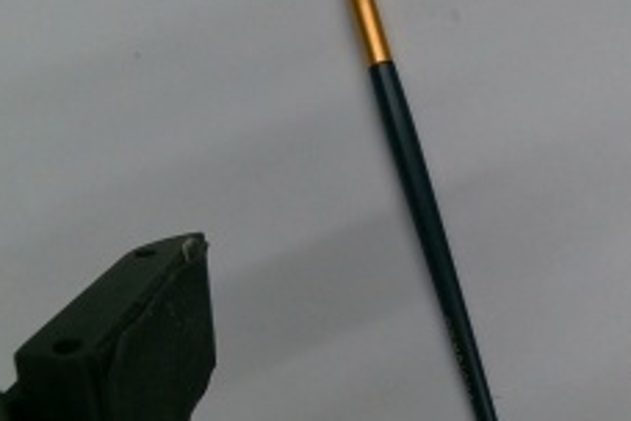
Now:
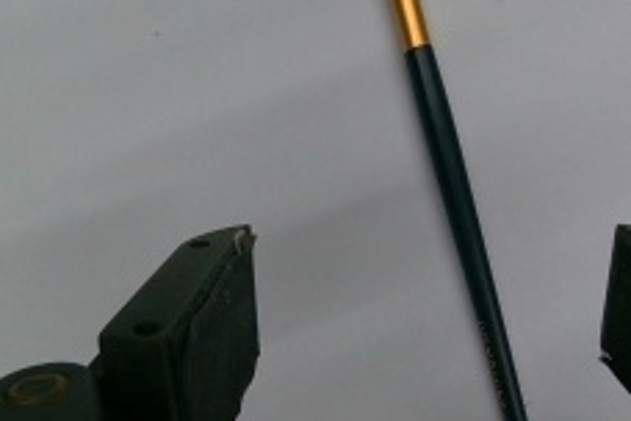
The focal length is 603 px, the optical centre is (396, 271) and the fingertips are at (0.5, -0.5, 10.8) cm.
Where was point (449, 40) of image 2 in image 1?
[410, 57]
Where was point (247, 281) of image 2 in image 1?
[199, 291]
